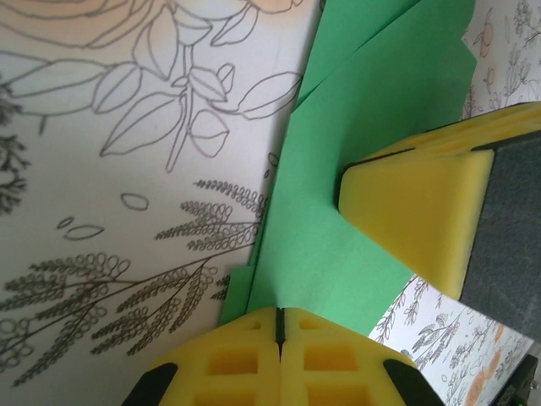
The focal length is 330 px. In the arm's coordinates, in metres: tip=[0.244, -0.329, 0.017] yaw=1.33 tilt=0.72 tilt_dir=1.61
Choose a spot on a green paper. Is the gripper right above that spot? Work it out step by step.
Green paper: at (318, 266)
Spot straight below the gripper: (273, 319)
Gap right in the picture ≈ 0.017 m
Gap up in the picture ≈ 0.012 m
Picture right, in the arm's axes = (cos(yaw), sin(yaw)) = (cos(1.33), sin(1.33)) = (0.238, 0.971)
Picture up, in the arm's axes = (-sin(yaw), cos(yaw)) = (-0.971, 0.238)
Move = gap right * picture right + gap up * picture up = 0.017 * (0.238, 0.971) + 0.012 * (-0.971, 0.238) = (-0.008, 0.019) m
New position = tip + move = (0.244, -0.329) + (-0.008, 0.019) = (0.236, -0.310) m
Distance to move = sqrt((-0.008)^2 + 0.019^2) = 0.021 m
Lined up (within 0.02 m)? 0.021 >= 0.02, so no
